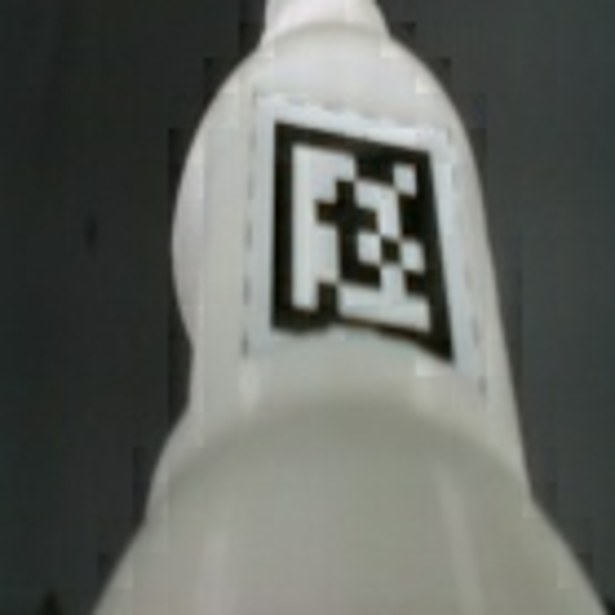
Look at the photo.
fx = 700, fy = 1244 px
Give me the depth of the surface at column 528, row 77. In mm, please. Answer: Around 257 mm.
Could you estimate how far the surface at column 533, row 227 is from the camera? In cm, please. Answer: The surface at column 533, row 227 sits about 25.1 cm away.
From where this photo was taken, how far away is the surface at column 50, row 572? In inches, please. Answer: It's 8.0 in away.
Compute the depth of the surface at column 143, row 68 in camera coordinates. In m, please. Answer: Roughly 0.225 m.
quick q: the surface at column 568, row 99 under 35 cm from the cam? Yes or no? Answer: yes
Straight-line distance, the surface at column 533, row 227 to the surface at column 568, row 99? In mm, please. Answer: Roughly 32 mm in a straight line.
